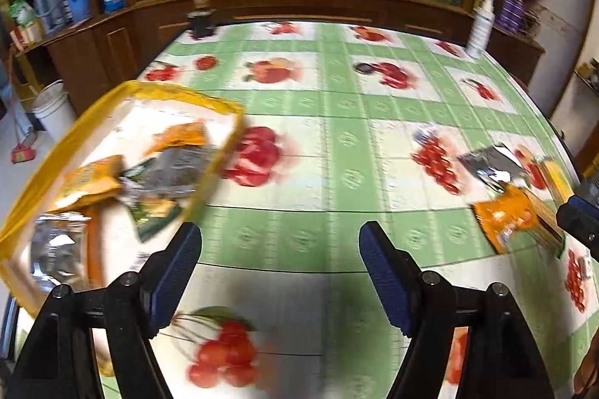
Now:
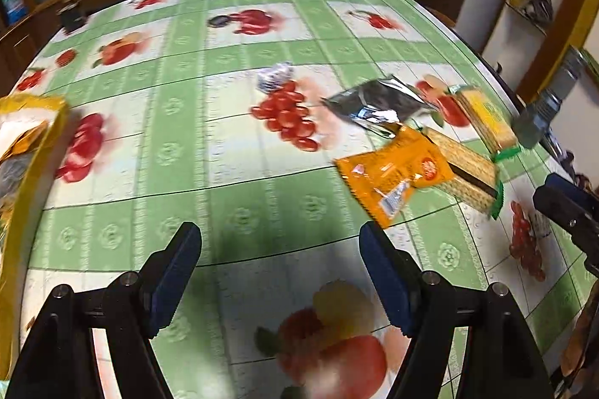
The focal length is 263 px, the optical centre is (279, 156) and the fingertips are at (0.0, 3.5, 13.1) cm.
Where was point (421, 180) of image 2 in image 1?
[522, 224]
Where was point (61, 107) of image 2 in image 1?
[239, 113]
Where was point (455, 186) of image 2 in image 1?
[538, 231]
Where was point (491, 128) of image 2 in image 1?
[561, 191]
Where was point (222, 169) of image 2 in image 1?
[398, 199]
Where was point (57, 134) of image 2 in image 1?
[232, 137]
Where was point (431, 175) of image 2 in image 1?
[527, 221]
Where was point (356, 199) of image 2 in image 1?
[483, 233]
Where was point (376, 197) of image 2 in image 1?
[495, 233]
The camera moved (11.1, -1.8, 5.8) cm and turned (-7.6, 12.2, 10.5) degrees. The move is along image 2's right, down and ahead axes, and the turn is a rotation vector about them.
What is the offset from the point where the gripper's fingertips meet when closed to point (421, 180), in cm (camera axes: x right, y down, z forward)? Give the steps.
In image 1: (522, 224)
Lens distortion: too large to triangulate
Depth ≈ 17.4 cm
Right of the camera ≈ 10.5 cm
Down from the camera ≈ 1.8 cm
Offset = (right, down, depth) − fingertips = (10.5, 1.8, 17.4) − (0.0, 3.5, 13.1) = (10.5, -1.7, 4.3) cm
Is that point where the fingertips would close? no
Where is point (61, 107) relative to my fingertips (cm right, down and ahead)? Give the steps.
In image 1: (239, 113)
Lens distortion: too large to triangulate
Depth ≈ 19.2 cm
Right of the camera ≈ -21.8 cm
Down from the camera ≈ -4.9 cm
Offset = (right, down, depth) − fingertips = (-21.8, -4.9, 19.2) − (0.0, 3.5, 13.1) = (-21.8, -8.4, 6.1) cm
Is that point where the fingertips would close? no
